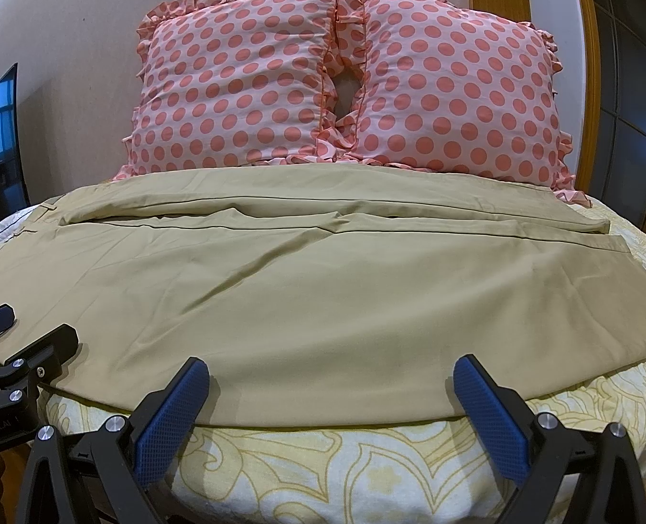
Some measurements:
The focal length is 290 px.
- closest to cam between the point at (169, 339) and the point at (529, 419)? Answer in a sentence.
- Of the point at (169, 339) and the point at (529, 419), the shallower in depth is the point at (529, 419).
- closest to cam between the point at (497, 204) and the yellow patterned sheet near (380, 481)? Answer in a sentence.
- Of the point at (497, 204) and the yellow patterned sheet near (380, 481), the shallower in depth is the yellow patterned sheet near (380, 481).
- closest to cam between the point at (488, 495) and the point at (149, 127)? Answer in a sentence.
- Of the point at (488, 495) and the point at (149, 127), the shallower in depth is the point at (488, 495).
